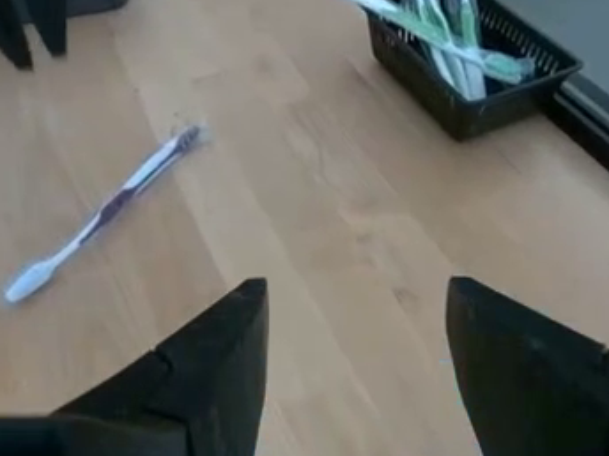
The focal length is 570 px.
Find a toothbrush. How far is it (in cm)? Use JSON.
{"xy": [39, 271], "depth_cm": 36.1}
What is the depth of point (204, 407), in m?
0.06
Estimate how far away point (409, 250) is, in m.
0.38
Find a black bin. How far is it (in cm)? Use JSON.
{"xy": [468, 119], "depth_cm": 42.9}
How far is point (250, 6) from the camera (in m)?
0.58
